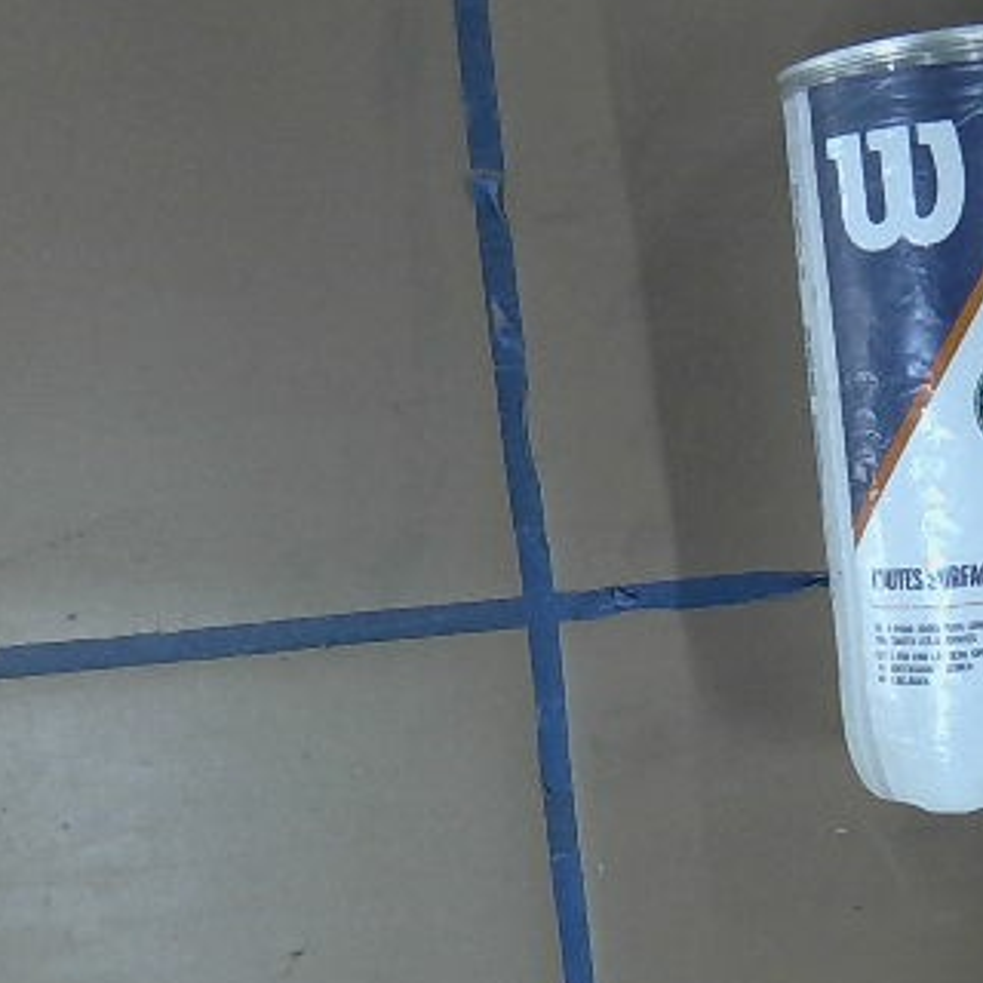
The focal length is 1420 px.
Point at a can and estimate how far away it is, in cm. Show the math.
Position in the image: (944, 410)
Edge pixels: (913, 34), (978, 808)
Apparent size = √((978 − 913)² + (808 − 34)²) = 777 px
Actual size ≈ 21.2 cm
Depth = focal length × actual size ÷ apparent size = 1420 × 21.2 ÷ 777 = 38.7 cm
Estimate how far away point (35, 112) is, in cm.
41.5
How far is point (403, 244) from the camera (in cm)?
43.1
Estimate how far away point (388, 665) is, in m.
0.461
